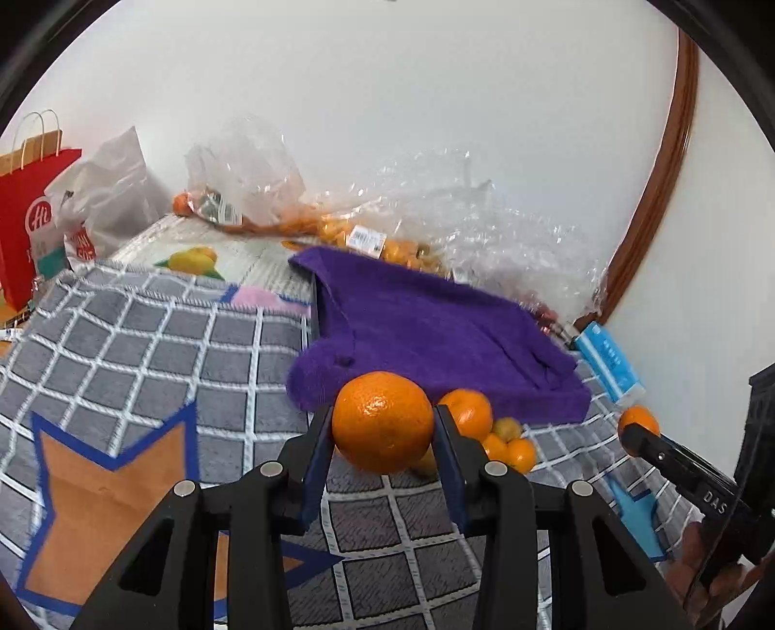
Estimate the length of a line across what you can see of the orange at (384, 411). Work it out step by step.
True size ≈ 3.8 cm
Edges: (372, 471), (393, 373)
Size in pixels = √((393 - 372)² + (471 - 373)²) = 100 px
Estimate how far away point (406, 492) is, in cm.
16.9
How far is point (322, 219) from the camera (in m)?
0.443
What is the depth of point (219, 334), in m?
0.216
